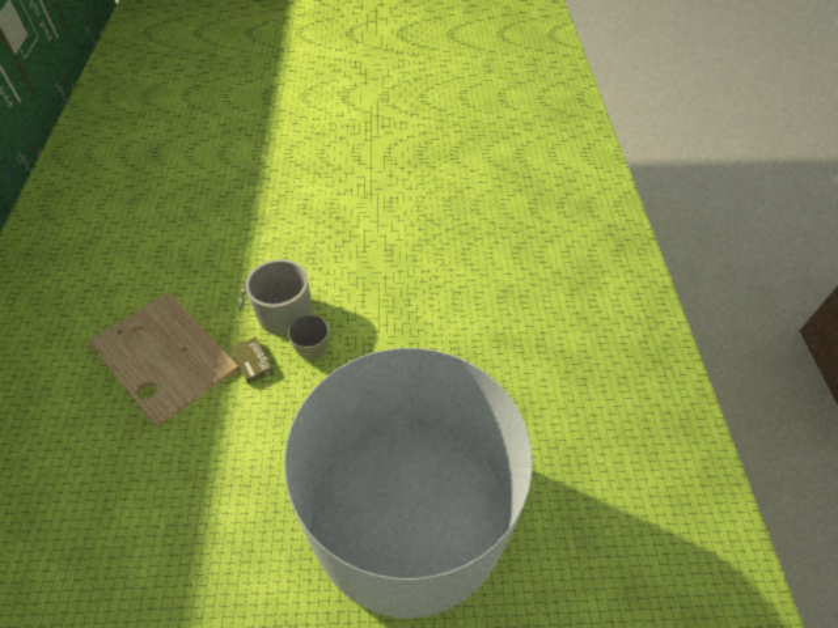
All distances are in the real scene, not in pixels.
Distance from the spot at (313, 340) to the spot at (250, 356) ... 8.9 cm
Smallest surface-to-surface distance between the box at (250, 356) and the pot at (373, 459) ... 15.5 cm
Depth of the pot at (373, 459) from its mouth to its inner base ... 16.8 cm
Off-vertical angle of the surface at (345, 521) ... 90°
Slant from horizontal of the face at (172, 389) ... 0°
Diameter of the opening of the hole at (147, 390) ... 2.7 cm
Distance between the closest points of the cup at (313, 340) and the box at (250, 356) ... 3.8 cm
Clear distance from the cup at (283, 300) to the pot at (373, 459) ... 19.0 cm
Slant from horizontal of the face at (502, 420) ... 89°
